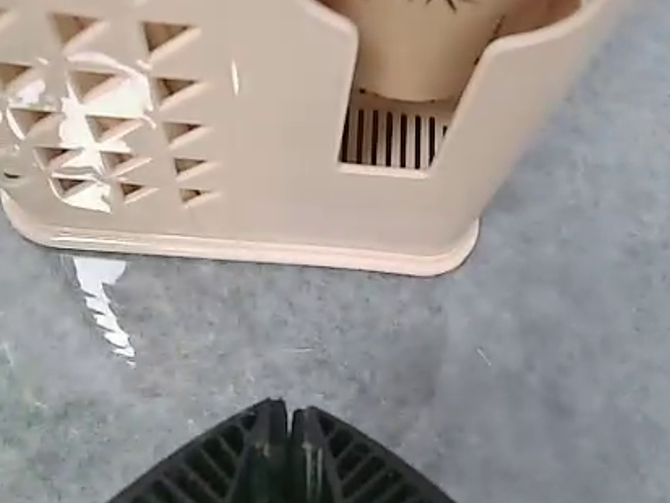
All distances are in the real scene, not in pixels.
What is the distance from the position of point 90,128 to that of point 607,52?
0.196 m

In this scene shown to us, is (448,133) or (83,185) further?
(83,185)

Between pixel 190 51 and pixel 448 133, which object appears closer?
pixel 190 51

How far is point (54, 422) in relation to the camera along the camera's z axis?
201 mm

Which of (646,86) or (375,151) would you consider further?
(646,86)

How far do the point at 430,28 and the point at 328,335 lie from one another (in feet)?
0.349

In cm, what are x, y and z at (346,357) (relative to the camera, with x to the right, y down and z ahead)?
(0.3, 3.2, 21.7)

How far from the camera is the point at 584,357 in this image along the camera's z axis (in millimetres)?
224

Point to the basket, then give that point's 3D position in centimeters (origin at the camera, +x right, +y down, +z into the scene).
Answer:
(252, 94), at (-1.7, -3.1, 15.0)

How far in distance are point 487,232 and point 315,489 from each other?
13.9 centimetres

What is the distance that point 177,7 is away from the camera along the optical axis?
12.8 cm

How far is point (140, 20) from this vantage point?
13.1cm

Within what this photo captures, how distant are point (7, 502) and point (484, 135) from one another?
153 mm

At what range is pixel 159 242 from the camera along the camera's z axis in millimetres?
219

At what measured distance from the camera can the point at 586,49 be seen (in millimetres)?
133

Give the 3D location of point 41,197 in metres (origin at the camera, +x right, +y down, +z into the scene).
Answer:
(-0.079, -0.014, 0.200)

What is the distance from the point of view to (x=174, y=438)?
202 mm

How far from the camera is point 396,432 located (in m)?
0.209
